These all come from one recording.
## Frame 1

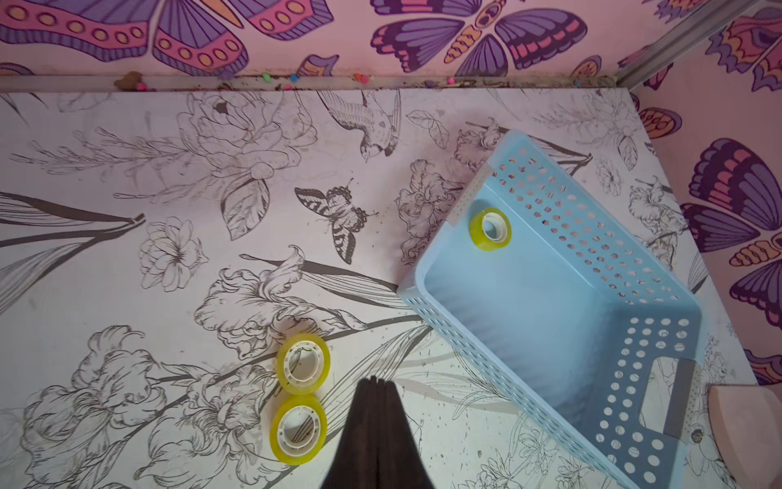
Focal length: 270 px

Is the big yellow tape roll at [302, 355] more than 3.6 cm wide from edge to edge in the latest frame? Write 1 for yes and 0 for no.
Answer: 1
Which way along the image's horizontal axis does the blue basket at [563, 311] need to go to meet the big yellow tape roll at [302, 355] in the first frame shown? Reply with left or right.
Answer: Left
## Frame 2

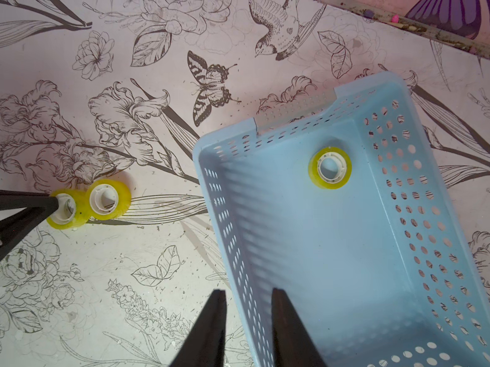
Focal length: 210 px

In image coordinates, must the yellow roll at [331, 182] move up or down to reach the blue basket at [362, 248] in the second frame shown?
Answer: Down
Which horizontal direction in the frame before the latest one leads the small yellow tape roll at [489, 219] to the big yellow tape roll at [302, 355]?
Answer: Left
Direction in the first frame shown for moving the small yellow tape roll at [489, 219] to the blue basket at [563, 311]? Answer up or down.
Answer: Down
